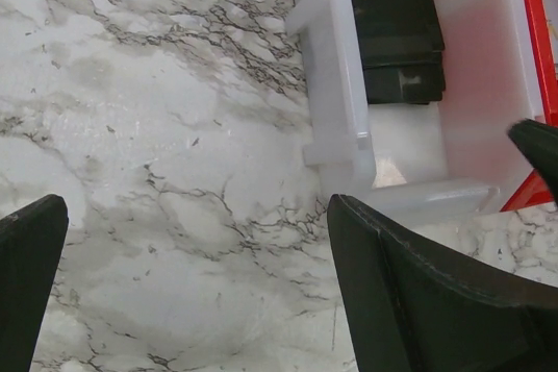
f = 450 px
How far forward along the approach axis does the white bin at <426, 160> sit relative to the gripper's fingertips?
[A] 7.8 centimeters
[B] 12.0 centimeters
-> B
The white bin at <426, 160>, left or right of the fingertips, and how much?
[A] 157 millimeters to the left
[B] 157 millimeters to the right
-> B
